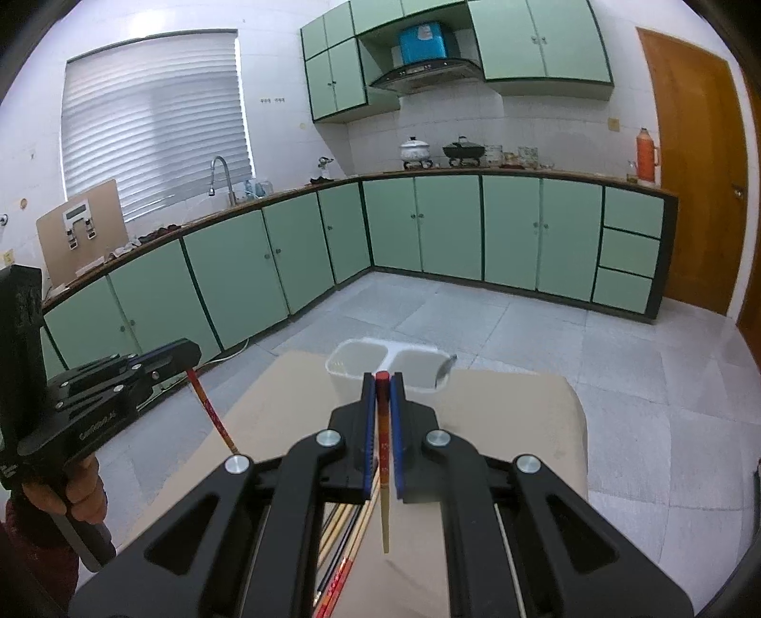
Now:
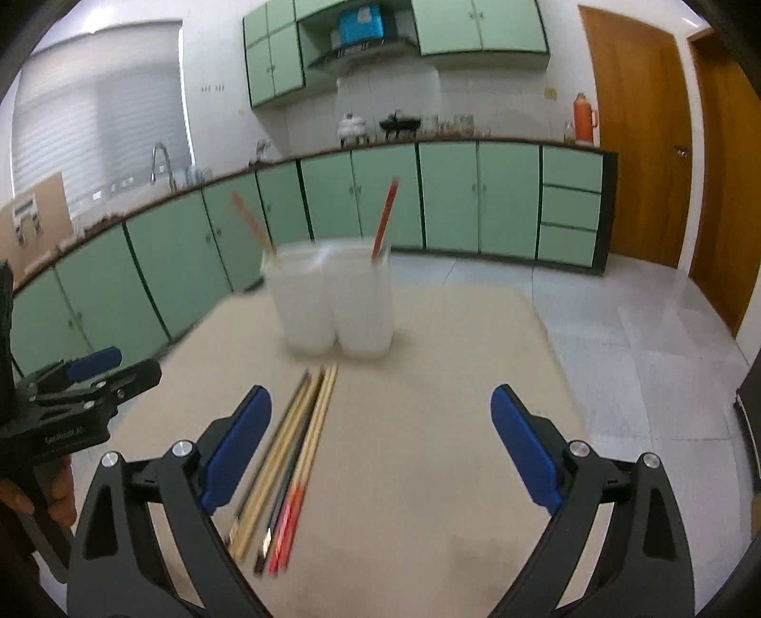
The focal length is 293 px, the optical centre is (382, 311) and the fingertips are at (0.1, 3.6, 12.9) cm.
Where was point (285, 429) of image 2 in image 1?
[340, 510]
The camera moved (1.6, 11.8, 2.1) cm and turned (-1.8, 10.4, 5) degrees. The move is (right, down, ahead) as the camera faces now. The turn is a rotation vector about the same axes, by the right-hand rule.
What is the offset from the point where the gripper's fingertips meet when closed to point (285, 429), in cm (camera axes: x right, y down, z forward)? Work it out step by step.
Same point in image 1: (340, 510)
Lens distortion: too large to triangulate
Depth ≈ 26.6 cm
Right of the camera ≈ -9.7 cm
Down from the camera ≈ 11.8 cm
Offset = (right, down, depth) - fingertips = (-9.7, 11.8, 26.6) - (0.1, 3.6, 12.9) = (-9.8, 8.2, 13.7) cm
Would the fingertips close on that exact spot? no
